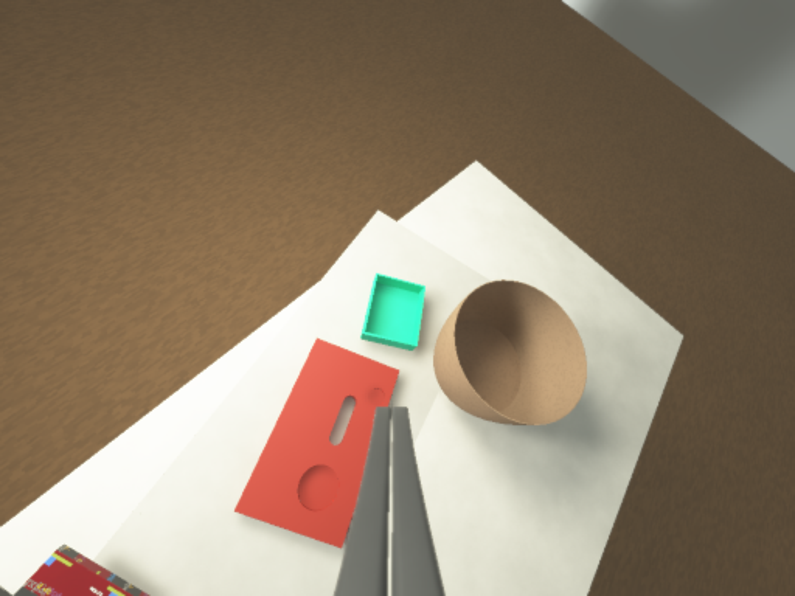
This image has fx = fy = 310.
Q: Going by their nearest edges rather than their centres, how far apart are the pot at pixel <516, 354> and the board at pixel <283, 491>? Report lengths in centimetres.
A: About 4.9cm
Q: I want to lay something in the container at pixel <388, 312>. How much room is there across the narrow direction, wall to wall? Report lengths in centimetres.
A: About 7.3cm
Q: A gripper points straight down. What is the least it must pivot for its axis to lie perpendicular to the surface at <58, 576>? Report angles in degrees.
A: About 11 degrees
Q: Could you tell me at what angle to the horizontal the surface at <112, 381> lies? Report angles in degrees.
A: About 0 degrees
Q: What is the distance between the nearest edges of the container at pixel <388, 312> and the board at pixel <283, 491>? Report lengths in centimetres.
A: About 2.5cm
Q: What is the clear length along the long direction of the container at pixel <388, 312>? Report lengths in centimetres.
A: About 9.1cm
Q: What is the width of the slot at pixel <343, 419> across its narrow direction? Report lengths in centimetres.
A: About 1.7cm
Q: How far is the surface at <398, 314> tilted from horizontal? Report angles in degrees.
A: About 0 degrees
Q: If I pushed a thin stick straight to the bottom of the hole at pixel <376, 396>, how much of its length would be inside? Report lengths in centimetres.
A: About 0.4cm
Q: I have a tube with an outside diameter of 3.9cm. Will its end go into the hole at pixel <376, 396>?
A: No
